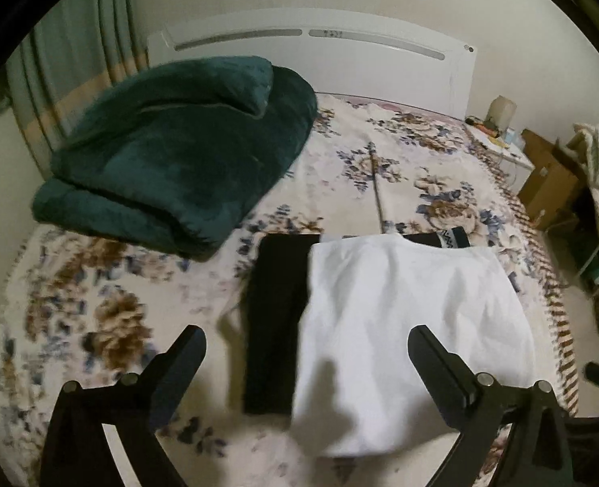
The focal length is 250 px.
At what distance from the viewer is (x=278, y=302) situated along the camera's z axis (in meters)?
0.245

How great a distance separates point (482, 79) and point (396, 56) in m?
0.572

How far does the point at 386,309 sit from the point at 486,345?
113mm

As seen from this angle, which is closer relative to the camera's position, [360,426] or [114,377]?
[360,426]

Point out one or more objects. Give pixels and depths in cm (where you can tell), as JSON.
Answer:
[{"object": "white headboard", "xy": [323, 45], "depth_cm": 90.5}, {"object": "flowered bedspread", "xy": [102, 304], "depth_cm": 36.0}, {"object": "small table", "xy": [509, 150]}, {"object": "folded dark green blanket", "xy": [175, 155], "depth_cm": 41.3}, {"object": "black garment", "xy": [276, 319], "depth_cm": 23.5}, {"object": "folded white garment", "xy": [408, 327]}]

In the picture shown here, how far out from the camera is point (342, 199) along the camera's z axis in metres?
0.559

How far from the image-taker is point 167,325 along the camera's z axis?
14.00 inches

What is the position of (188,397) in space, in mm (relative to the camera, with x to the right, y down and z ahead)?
(-169, 227, 289)

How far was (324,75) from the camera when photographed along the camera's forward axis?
1.016 meters

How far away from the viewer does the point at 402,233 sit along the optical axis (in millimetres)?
499

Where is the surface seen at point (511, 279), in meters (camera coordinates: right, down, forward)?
(0.488, 0.077, 0.408)

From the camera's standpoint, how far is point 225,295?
397 mm

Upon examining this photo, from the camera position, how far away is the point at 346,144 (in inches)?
28.31

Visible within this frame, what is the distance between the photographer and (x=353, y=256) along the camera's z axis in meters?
0.249

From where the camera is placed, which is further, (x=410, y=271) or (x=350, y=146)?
(x=350, y=146)

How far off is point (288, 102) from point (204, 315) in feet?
2.122

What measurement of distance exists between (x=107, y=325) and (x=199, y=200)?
29.8 centimetres

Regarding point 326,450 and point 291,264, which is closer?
point 326,450
